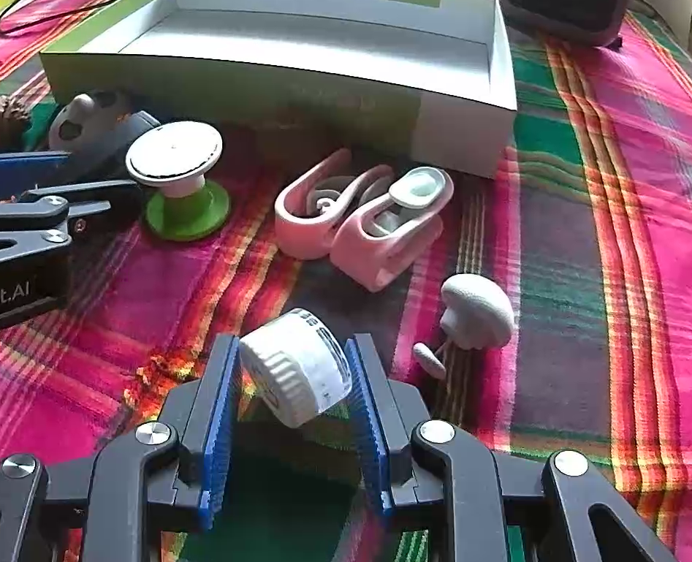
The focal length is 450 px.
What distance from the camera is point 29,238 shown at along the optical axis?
8.6 centimetres

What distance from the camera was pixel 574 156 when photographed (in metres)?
0.197

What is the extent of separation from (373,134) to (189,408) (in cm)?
13.2

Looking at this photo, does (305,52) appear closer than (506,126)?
No

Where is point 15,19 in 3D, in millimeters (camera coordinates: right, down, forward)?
(-337, -267, 311)

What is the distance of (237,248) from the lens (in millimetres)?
154

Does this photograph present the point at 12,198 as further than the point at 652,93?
No

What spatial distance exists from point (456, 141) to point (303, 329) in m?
0.106

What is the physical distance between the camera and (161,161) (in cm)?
13.4

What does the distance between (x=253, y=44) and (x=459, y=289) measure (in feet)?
0.688

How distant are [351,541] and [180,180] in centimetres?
11.6

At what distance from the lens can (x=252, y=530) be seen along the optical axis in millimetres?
101

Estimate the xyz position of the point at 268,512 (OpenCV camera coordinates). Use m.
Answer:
(-0.018, 0.060, 0.104)

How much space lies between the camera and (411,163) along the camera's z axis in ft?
0.600

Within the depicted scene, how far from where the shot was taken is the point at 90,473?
0.067 meters

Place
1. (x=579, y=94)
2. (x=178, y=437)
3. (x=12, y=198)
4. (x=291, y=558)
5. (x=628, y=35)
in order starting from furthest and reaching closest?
(x=628, y=35), (x=579, y=94), (x=12, y=198), (x=291, y=558), (x=178, y=437)

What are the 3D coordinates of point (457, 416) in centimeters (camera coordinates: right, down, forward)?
(3.2, 3.9, 12.3)

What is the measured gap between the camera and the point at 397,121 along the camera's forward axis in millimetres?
169

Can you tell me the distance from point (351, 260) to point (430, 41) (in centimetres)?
19.6

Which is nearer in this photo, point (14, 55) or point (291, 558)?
point (291, 558)

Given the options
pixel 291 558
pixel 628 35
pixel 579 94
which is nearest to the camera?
pixel 291 558

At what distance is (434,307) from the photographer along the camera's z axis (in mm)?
144

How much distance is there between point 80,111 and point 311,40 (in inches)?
5.89
